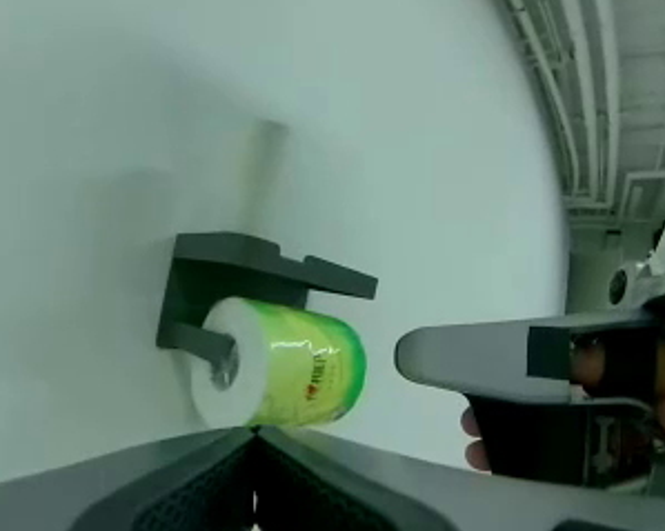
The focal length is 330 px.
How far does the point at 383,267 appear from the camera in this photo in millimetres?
491

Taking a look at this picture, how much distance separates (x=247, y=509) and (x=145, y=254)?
20.3cm

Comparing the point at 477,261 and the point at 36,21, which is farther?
the point at 477,261

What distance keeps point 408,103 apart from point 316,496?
583 millimetres

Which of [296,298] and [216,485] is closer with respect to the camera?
[216,485]

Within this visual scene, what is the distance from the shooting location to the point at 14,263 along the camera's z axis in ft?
0.52

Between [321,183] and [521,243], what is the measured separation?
1.17 meters

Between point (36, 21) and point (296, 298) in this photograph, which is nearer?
point (36, 21)

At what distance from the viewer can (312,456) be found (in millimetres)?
83

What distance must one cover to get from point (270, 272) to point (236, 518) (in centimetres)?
15.1

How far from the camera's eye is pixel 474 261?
0.81m

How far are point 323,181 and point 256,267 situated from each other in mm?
204

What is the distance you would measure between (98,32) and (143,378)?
28.2 cm

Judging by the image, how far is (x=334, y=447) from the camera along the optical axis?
0.09m

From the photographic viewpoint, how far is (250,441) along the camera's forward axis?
94 mm

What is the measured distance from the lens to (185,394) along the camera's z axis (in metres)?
0.26

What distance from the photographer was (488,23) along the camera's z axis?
107.9 centimetres

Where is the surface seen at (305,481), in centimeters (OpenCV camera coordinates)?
(-0.5, 5.5, 7.8)

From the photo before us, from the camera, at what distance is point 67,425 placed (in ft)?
0.61

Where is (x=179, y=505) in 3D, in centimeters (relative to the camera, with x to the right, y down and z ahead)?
(-3.1, 5.4, 6.0)

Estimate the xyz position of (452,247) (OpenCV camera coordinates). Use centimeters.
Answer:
(24.7, -3.5, 69.5)

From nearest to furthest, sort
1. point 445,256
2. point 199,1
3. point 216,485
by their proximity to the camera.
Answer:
1. point 216,485
2. point 199,1
3. point 445,256

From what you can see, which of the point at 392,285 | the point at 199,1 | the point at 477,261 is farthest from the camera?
the point at 477,261
